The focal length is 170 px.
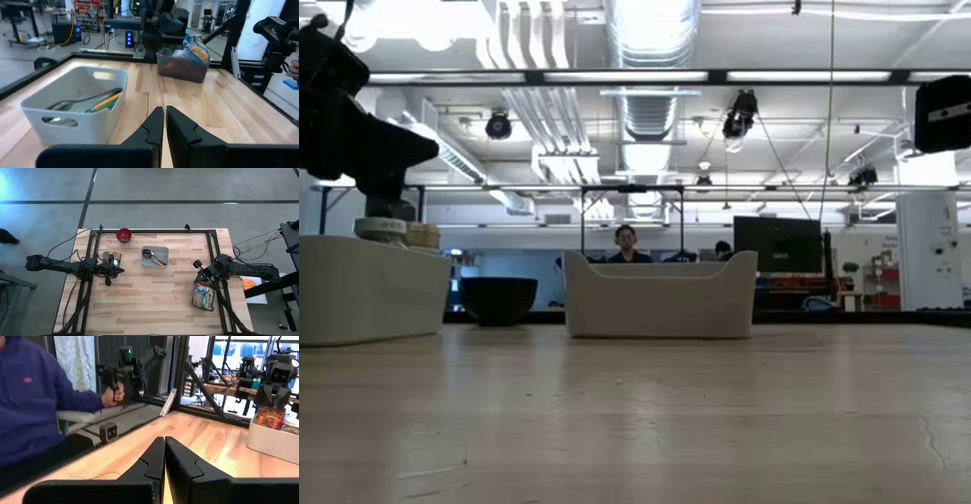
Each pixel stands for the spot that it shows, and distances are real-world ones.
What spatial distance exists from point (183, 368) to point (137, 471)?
0.74 meters

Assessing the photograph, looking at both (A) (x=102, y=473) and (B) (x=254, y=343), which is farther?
(B) (x=254, y=343)

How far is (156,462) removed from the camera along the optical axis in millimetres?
72

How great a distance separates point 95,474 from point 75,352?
95.20 inches

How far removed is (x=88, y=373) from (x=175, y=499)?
2874mm

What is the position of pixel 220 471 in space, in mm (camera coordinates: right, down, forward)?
(27, 20, 64)

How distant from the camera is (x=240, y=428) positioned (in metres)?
0.66

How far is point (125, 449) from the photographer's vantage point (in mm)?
460

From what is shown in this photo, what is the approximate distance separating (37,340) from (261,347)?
14.249 ft

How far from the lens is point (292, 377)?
17.37 inches

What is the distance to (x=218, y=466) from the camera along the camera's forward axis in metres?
0.42

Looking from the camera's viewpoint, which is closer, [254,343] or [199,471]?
[199,471]

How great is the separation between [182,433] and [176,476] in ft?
1.66

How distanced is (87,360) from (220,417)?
2447mm

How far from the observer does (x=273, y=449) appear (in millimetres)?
466

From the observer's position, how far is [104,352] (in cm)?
289.9

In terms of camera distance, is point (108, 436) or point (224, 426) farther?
point (224, 426)

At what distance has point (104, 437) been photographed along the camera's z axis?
462mm

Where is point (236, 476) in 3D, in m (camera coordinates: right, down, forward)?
(0.202, 0.130, 0.385)

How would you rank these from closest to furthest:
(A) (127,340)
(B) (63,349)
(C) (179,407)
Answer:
(C) (179,407), (B) (63,349), (A) (127,340)

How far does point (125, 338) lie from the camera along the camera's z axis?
311.6cm

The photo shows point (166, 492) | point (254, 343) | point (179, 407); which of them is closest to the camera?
point (166, 492)

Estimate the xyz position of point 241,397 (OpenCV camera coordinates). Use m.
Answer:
(0.281, -0.068, 0.500)
